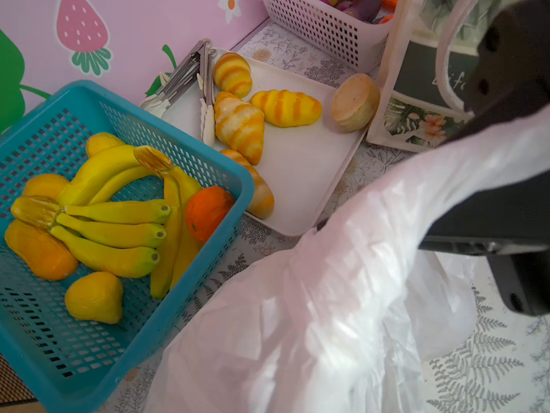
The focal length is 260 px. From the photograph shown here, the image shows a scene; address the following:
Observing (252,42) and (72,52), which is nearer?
(72,52)

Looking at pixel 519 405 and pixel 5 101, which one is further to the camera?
pixel 5 101

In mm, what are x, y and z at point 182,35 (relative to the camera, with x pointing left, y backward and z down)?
(172, -515, -301)

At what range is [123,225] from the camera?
37.6cm

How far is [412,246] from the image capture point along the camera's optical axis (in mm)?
62

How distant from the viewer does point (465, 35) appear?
0.828ft

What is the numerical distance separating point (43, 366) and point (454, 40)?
0.478 meters

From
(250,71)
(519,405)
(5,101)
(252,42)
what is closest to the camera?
(519,405)

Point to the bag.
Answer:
[315, 332]

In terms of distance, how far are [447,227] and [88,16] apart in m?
0.528

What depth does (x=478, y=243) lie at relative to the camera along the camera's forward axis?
78 mm

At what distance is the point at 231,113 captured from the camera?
419 millimetres

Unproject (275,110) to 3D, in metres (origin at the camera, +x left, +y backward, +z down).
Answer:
(-0.001, -0.434, -0.147)

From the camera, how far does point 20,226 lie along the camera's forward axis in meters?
0.385

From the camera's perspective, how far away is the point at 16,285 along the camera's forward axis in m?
0.329

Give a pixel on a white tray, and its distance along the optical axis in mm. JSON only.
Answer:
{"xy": [296, 171], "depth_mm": 411}

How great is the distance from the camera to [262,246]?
1.209ft

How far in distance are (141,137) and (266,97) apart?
201mm

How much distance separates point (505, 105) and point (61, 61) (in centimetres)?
53.0
